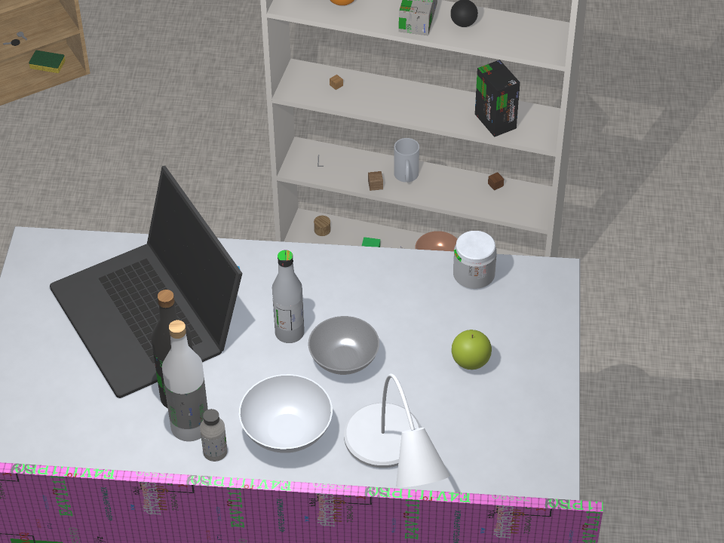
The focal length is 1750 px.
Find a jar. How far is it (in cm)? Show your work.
Location: (474, 259)
Edge pixels: (473, 288), (476, 231)
Size in the image = √((476 − 473)² + (288 − 231)²) = 57 px
Actual size ≈ 11.9 cm
Distance from the camera = focal length × actual size ÷ size in the image = 1750 × 11.9 ÷ 57 = 365.4 cm
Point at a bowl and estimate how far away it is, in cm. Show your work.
Location: (343, 345)
Edge pixels: (308, 345), (378, 345)
Size in the image = 378 − 308 = 70 px
Actual size ≈ 14.0 cm
Distance from the camera = focal length × actual size ÷ size in the image = 1750 × 14.0 ÷ 70 = 350.0 cm
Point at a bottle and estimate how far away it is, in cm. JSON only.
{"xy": [213, 436], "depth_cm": 328.7}
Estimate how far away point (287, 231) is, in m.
4.961
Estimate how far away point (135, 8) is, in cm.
564.8
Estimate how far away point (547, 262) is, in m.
3.684
